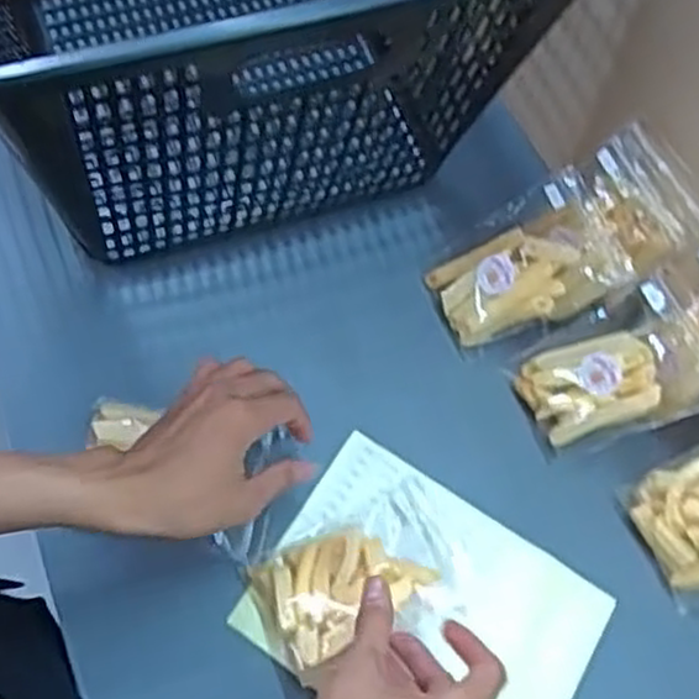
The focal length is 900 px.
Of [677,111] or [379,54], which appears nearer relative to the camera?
[379,54]

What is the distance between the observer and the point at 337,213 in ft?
2.48

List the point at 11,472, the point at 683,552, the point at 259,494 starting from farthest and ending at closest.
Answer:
the point at 683,552, the point at 259,494, the point at 11,472

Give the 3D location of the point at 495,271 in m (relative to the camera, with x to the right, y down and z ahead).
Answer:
(0.109, -0.060, 0.691)

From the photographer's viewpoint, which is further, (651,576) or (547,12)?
(651,576)

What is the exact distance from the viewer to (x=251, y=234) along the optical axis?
2.418 feet

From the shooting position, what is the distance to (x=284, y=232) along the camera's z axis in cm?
74.4

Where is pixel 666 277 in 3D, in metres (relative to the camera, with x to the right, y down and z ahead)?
(0.222, -0.053, 0.665)

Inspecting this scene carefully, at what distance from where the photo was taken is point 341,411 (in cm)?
71.5

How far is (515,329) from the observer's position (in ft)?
2.32

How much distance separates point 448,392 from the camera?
71.5cm

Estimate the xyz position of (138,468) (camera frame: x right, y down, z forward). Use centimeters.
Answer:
(-12.8, 7.2, 54.3)

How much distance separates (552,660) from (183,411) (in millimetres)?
297

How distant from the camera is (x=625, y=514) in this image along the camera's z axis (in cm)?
67.5

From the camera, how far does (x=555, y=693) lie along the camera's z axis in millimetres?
631

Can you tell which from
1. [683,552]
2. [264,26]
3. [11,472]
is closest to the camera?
[264,26]

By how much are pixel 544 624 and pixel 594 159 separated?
33.1 centimetres

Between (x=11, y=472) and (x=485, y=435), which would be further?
(x=485, y=435)

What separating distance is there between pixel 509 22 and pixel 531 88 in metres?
0.24

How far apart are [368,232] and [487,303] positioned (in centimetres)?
12.5

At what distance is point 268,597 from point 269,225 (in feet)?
0.98

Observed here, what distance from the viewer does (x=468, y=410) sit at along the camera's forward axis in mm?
710

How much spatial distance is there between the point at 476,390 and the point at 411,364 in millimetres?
52
